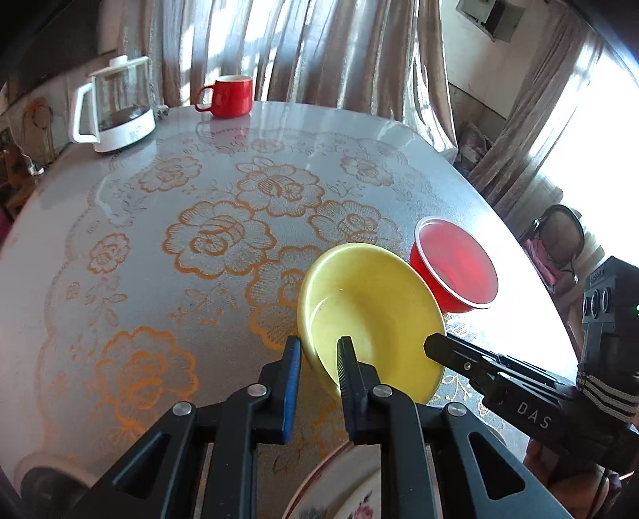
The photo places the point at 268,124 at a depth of 41 centimeters.
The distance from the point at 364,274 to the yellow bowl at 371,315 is 3 centimeters.
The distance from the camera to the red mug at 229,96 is 36 centimeters.
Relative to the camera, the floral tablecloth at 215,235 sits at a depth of 23 centimeters.
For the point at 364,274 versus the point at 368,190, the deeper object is the point at 368,190.
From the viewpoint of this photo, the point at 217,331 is 18 centimeters away.
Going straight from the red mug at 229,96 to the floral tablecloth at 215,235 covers 35 centimeters.
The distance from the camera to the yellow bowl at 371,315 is 19 centimeters.
